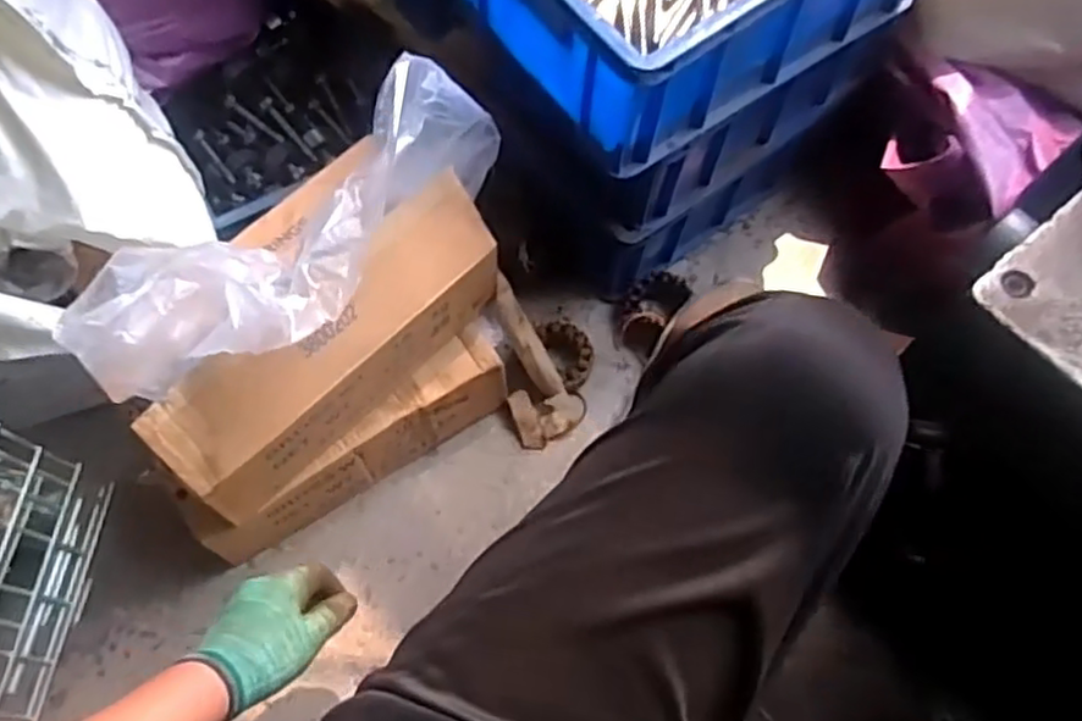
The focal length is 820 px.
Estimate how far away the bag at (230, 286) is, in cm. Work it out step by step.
Opposite edges: (93, 379), (485, 111)
Physical span ≈ 39.0 cm
Apparent span = √((485 - 93)² + (379 - 111)²) = 475 px
Depth = focal length · physical span / apparent span = 820 · 39.0 / 475 = 67.3 cm
